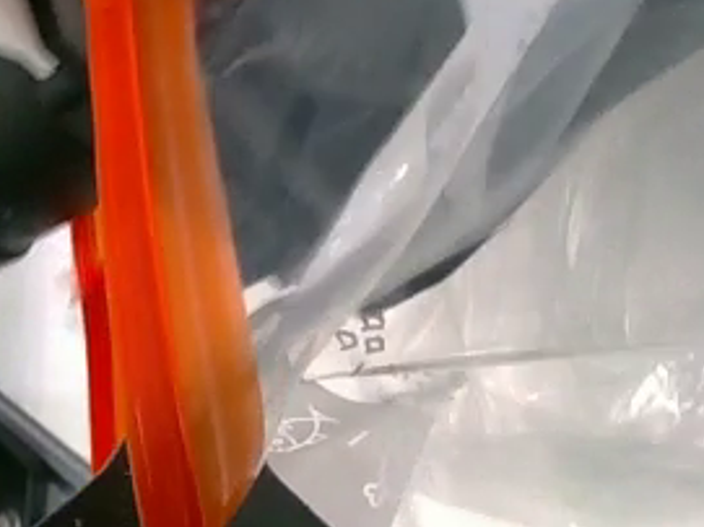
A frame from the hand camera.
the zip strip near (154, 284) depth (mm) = 95
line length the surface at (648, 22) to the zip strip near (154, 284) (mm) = 164
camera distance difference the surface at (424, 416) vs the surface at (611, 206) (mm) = 42
